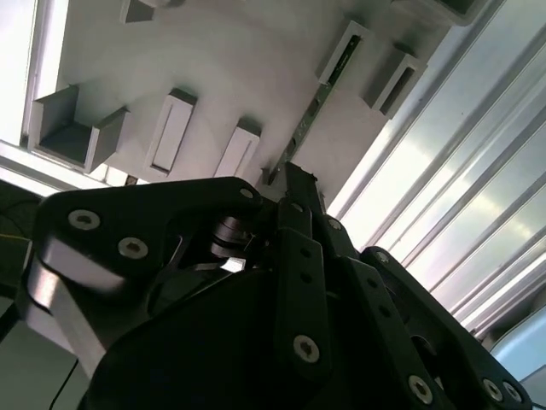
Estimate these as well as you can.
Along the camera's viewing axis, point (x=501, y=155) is 9.6 inches out.
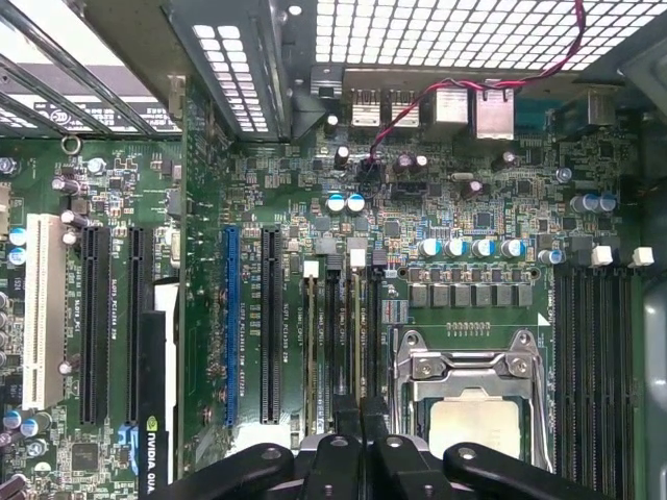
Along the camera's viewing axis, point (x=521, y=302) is 7.7 inches out.
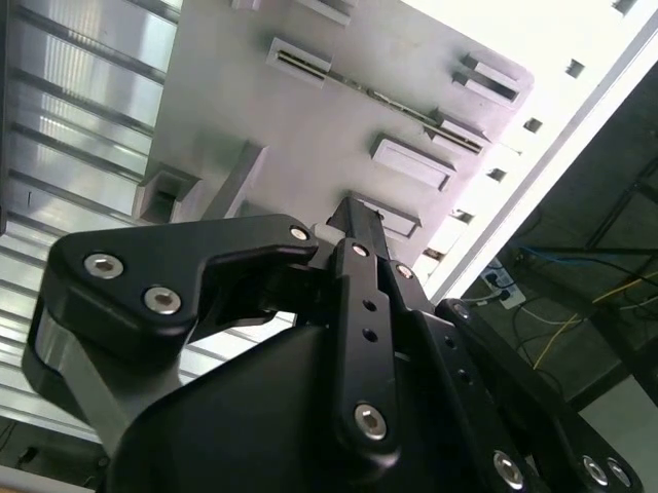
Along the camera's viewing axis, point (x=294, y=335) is 3.4 inches out.
